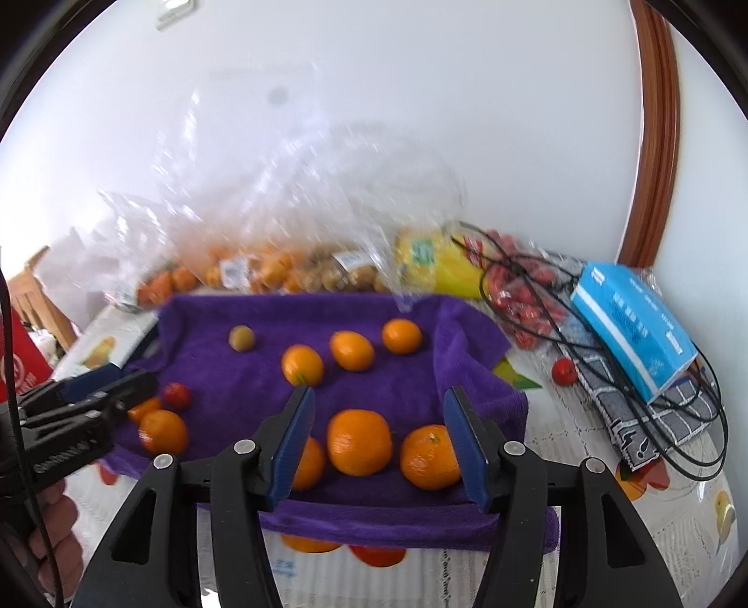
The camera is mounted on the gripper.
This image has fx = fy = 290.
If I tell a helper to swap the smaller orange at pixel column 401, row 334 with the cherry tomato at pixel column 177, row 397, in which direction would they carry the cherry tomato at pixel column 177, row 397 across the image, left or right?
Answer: right
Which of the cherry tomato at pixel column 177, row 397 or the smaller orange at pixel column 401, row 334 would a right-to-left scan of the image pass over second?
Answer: the cherry tomato
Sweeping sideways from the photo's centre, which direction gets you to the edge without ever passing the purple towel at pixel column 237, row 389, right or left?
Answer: right
